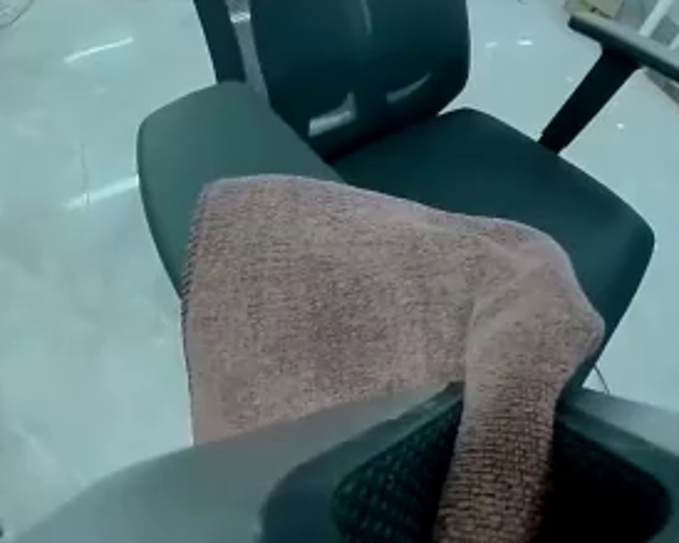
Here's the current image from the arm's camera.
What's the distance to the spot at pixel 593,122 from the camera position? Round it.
1.4 m.
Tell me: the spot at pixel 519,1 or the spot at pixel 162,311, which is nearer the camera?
The spot at pixel 162,311.
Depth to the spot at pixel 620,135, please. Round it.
1.4 m.
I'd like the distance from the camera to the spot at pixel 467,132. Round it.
0.6 m.
